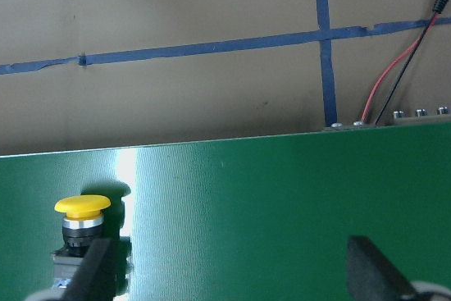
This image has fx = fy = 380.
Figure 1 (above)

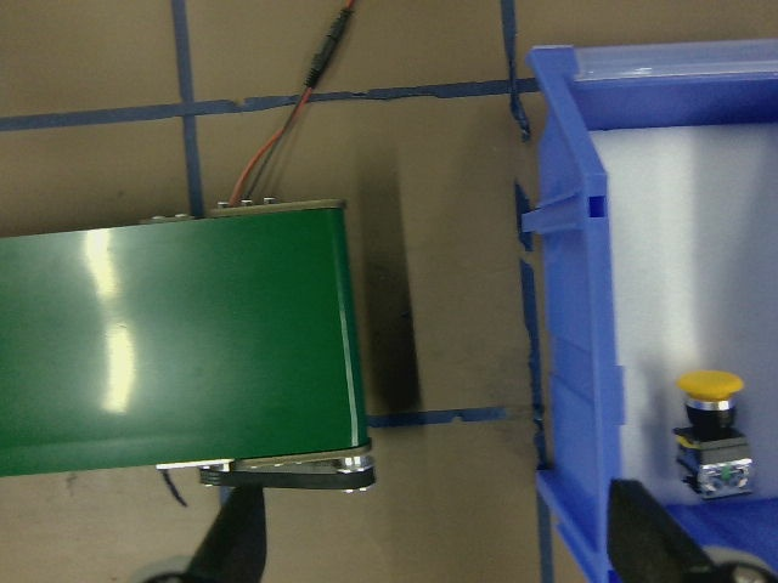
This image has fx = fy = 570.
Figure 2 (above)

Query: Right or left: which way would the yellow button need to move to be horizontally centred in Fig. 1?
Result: right
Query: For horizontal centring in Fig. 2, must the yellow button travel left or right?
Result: left
